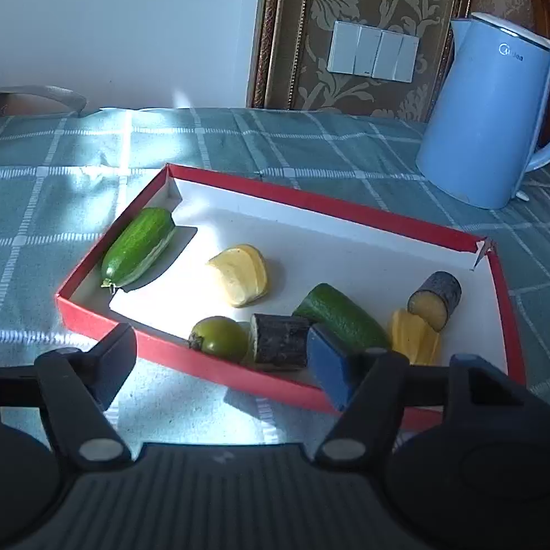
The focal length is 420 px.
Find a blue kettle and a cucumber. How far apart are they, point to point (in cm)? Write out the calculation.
Blue kettle: at (481, 137), depth ≈ 42.2 cm
Cucumber: at (148, 235), depth ≈ 30.1 cm
Offset across the image ≈ 38.5 cm
Depth offset = 42.2 - 30.1 = 12.1 cm
Distance = √(offset across the image² + depth offset²) = √(38.5² + 12.1²) = 40.4 cm
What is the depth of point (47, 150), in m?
0.445
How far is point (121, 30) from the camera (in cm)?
58.3
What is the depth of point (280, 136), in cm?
53.7
